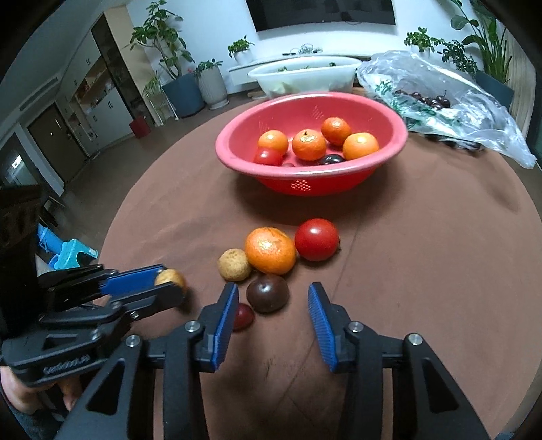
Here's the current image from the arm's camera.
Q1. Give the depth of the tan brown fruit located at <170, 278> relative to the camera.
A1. 13.7 cm.

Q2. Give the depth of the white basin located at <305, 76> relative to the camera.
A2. 25.8 cm.

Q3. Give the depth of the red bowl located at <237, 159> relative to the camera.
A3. 16.0 cm.

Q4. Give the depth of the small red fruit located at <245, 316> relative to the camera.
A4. 12.8 cm.

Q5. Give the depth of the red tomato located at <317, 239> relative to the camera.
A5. 13.5 cm.

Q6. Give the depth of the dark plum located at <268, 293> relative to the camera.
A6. 12.5 cm.

